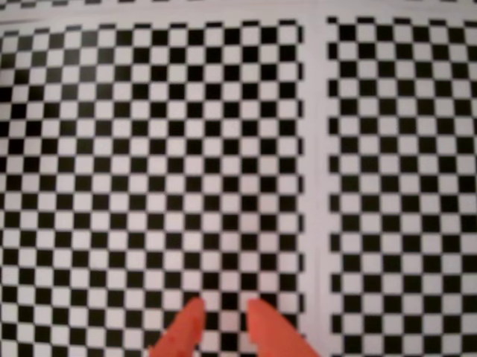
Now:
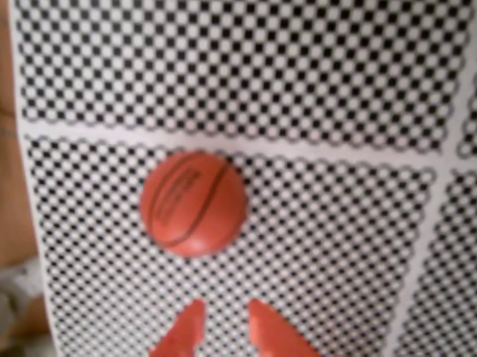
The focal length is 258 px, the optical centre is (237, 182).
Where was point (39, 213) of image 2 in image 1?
out of view
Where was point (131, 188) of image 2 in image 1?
out of view
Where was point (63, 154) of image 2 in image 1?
out of view
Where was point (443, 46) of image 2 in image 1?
out of view
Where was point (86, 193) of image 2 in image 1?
out of view
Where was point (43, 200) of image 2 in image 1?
out of view
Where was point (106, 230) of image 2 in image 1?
out of view
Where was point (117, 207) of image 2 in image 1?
out of view
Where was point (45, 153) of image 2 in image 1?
out of view
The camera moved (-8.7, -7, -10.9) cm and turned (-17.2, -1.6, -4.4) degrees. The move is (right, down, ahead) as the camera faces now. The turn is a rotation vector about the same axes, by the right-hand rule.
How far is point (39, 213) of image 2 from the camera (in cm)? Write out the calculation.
In image 1: out of view, so can't triangulate
Estimated depth ≈ 19.2 cm
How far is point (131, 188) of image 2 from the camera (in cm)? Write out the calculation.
In image 1: out of view, so can't triangulate
Estimated depth ≈ 18.4 cm
